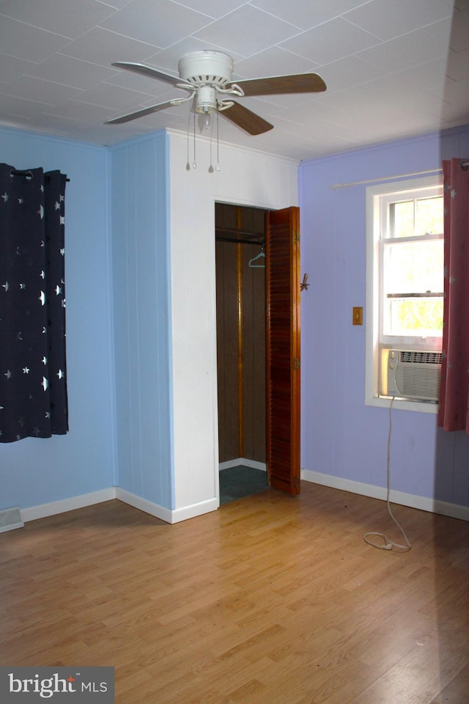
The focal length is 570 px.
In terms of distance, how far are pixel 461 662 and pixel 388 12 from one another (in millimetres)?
2480

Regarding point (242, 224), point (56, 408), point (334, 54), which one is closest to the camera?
point (334, 54)

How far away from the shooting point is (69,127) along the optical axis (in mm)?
3463

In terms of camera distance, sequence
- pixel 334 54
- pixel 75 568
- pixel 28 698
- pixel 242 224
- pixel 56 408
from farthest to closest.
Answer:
pixel 242 224 → pixel 56 408 → pixel 75 568 → pixel 334 54 → pixel 28 698

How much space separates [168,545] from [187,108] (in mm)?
2454

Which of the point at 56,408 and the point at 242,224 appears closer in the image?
the point at 56,408

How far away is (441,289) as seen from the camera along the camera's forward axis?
12.4ft

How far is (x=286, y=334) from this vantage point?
4098mm

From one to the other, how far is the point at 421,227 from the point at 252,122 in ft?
6.20

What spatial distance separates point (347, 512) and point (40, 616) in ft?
6.74

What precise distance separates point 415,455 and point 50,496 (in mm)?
2470

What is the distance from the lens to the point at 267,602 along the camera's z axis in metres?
2.70

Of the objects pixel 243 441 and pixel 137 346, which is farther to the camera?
pixel 243 441

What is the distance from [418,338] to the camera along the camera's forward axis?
387 centimetres

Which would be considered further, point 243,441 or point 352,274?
point 243,441

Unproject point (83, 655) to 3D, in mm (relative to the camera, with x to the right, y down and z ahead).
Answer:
(-609, 1220, 2293)

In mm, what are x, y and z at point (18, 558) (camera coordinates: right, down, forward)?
(-1200, 1147, 3166)

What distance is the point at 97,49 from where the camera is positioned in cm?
236

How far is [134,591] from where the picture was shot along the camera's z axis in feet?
9.23

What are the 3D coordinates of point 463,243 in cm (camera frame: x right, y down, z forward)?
(136, -64, 339)

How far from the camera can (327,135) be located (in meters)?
3.67

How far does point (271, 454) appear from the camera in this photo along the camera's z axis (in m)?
4.31

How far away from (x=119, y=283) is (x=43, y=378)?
2.81 ft
